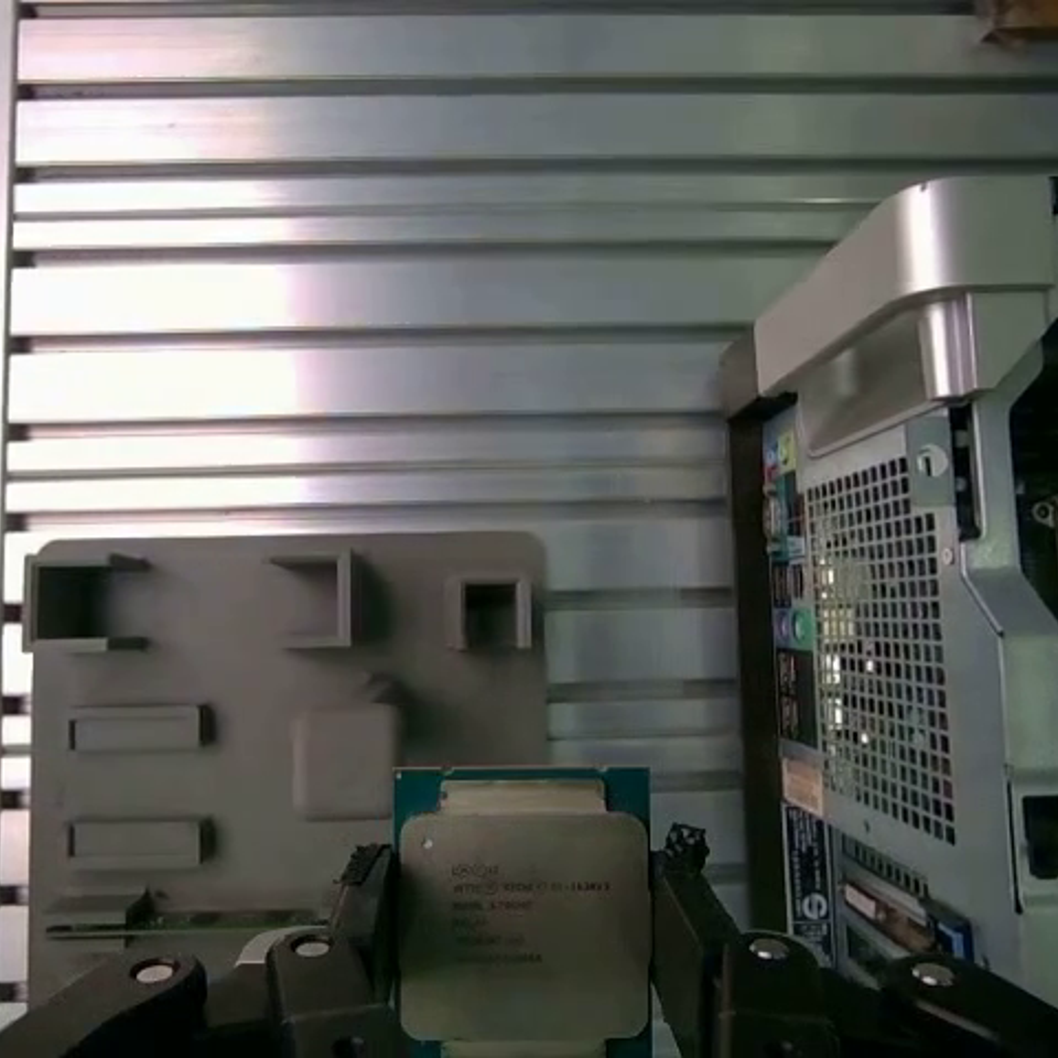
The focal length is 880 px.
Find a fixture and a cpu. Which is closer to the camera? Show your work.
Fixture: pixel (206, 664), depth ≈ 37.2 cm
Cpu: pixel (523, 924), depth ≈ 14.8 cm
Compare the depths: 14.8 < 37.2
Closer: cpu
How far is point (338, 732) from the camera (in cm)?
23.4
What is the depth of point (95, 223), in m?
0.40
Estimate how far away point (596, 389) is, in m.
0.39
